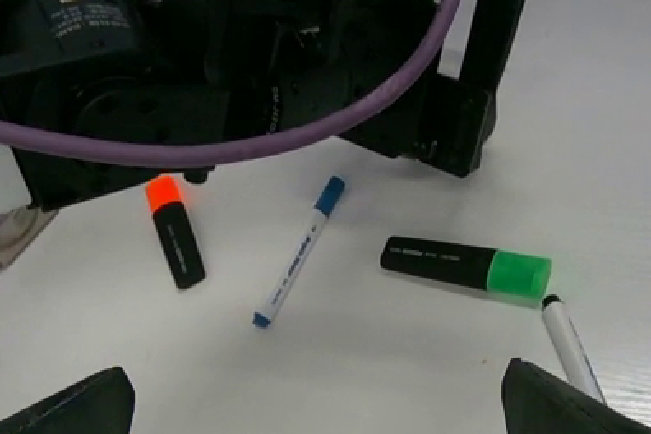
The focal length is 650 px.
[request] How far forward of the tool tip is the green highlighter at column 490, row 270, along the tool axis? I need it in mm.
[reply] 173 mm
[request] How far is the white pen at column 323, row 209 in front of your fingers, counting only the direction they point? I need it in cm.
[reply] 26.0 cm
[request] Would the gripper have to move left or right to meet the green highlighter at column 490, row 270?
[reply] right
